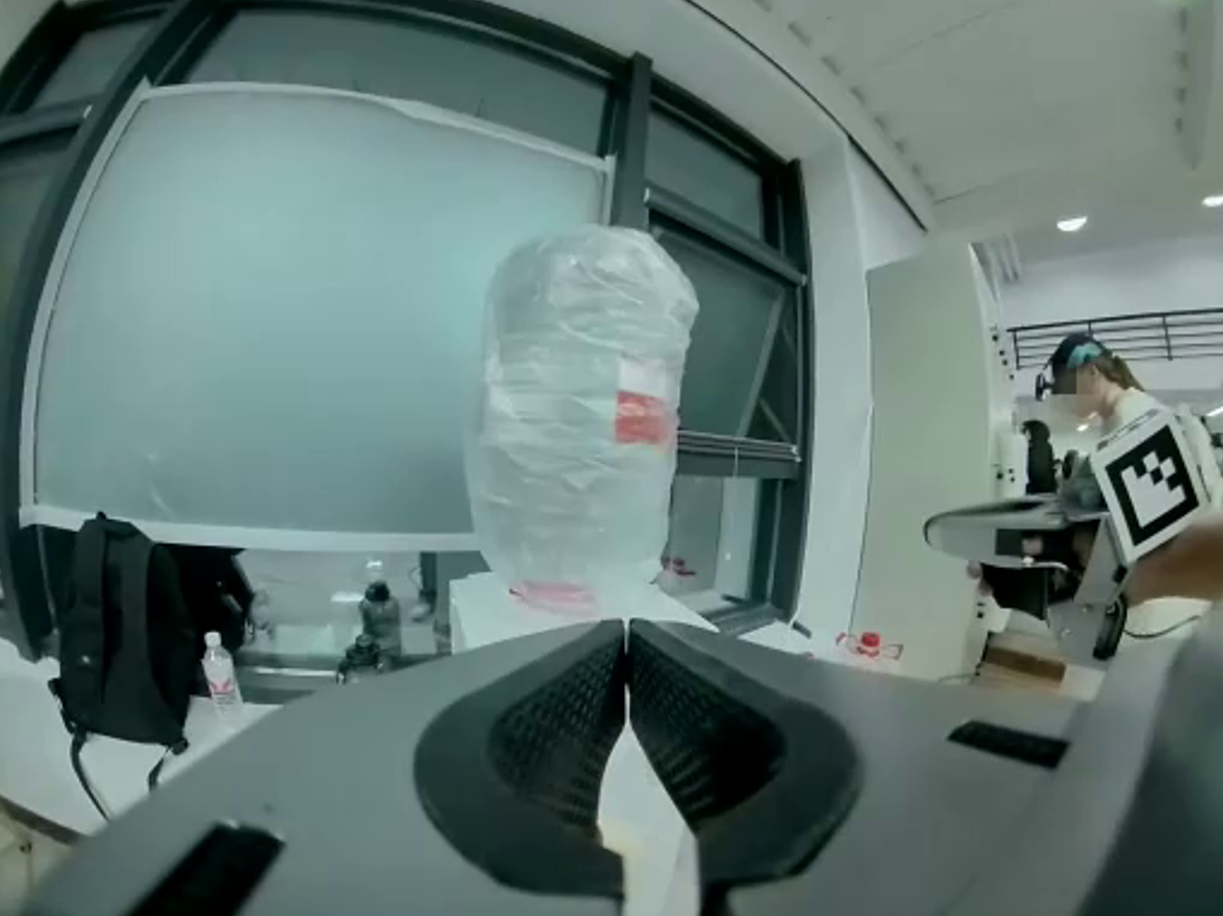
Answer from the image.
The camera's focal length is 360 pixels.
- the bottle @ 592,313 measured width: 231 millimeters
